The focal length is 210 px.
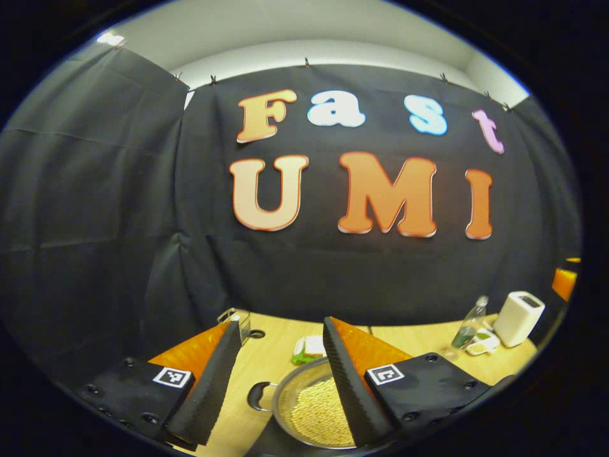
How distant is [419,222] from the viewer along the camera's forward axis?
2.008 feet

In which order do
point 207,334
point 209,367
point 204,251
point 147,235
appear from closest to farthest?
1. point 209,367
2. point 207,334
3. point 147,235
4. point 204,251

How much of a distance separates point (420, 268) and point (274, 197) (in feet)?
1.967

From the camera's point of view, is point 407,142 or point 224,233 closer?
point 407,142

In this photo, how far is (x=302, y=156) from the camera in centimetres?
66.9

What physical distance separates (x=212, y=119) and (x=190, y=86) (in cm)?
46.1

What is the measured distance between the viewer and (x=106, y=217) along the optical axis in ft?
1.410

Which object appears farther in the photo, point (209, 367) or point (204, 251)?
point (204, 251)

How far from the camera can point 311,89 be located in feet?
2.175

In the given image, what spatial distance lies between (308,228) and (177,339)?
2.522ft

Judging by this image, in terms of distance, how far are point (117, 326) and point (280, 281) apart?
2.202 ft

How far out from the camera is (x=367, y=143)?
0.623 m

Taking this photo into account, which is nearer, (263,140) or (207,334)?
(207,334)

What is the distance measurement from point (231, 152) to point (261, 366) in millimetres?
857

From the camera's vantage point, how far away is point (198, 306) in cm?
73.3

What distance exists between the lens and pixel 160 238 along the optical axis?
2.116ft

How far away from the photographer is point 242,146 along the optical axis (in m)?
0.725

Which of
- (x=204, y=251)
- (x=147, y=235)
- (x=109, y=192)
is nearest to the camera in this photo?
(x=109, y=192)

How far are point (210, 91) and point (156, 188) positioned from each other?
0.658m

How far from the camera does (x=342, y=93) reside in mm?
638

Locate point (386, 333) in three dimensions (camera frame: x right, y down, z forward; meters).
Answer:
(0.307, 0.418, 0.595)

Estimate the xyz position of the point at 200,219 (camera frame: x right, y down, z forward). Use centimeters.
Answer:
(-42.0, -4.1, 74.7)

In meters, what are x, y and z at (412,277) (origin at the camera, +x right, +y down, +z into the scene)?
(0.391, 0.194, 0.636)
